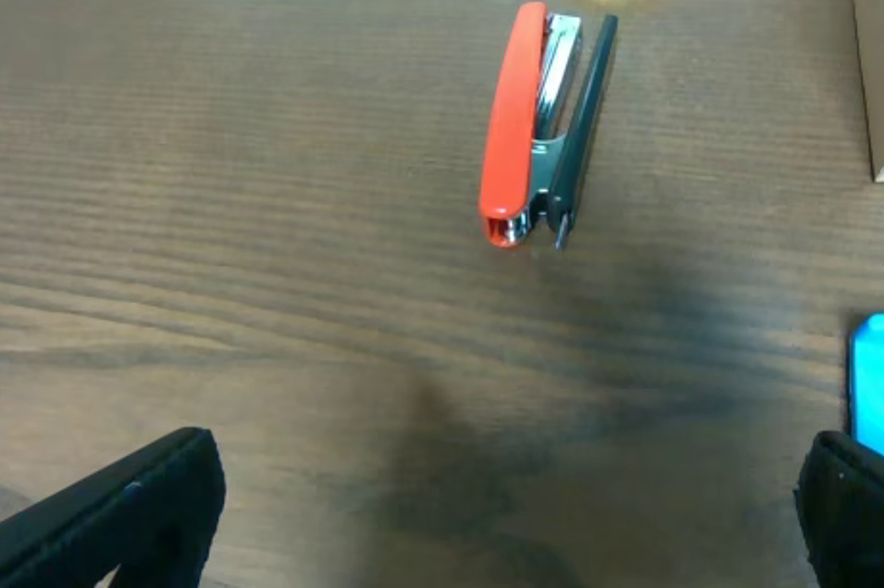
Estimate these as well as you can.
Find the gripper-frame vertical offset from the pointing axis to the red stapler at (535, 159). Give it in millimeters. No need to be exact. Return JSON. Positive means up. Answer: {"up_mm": 7}
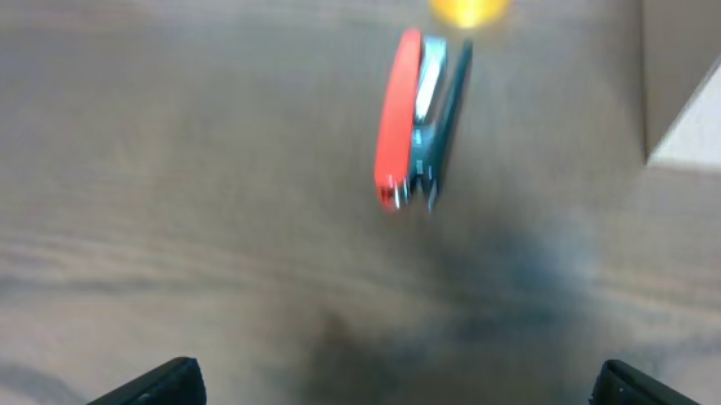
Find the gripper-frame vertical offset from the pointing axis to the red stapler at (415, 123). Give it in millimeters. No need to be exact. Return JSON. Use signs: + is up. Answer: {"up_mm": 31}
